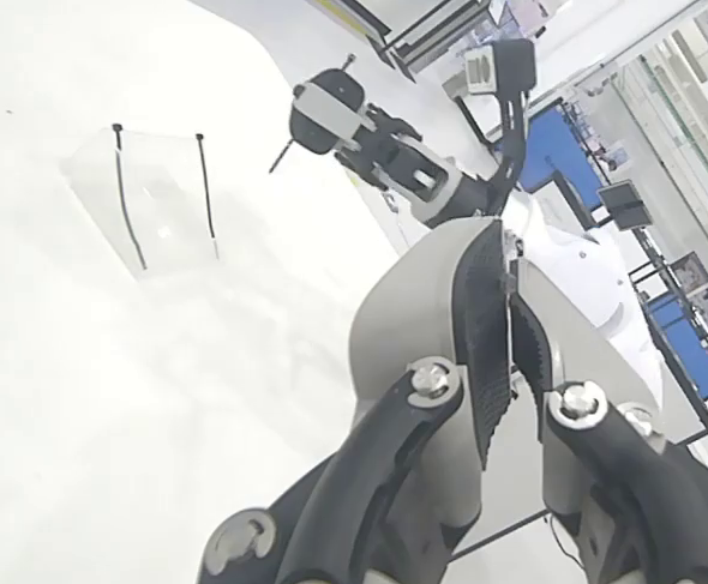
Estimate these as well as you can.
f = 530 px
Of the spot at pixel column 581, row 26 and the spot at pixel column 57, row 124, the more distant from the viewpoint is the spot at pixel column 581, row 26.
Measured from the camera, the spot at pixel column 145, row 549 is 323 millimeters away.
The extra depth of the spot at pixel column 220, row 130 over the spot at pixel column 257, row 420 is 133 millimeters.
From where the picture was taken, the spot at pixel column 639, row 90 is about 3805 millimeters away.
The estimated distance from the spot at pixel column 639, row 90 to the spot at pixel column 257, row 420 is 4511 millimeters.
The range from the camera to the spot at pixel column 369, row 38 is 2551 millimeters.
